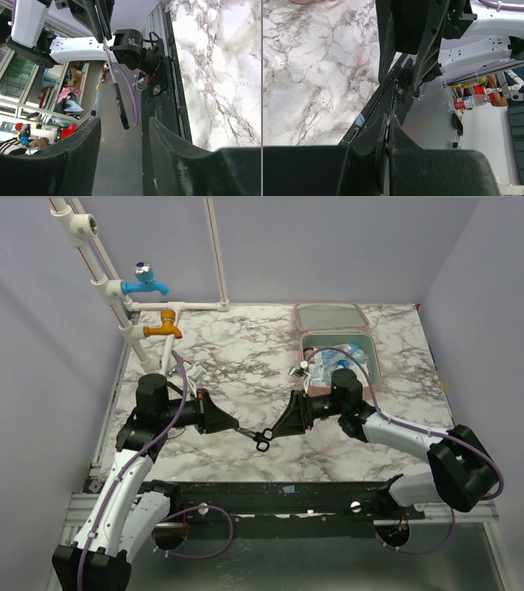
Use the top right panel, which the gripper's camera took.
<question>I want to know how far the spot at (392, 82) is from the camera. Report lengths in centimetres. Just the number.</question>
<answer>55.4</answer>
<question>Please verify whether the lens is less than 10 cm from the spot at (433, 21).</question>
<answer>no</answer>
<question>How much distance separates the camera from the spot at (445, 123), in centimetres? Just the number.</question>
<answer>82.3</answer>
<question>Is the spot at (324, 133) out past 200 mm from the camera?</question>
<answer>yes</answer>
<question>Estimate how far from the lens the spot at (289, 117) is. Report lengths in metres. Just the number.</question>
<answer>0.289</answer>
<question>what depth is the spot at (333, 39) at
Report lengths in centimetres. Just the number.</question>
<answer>40.0</answer>
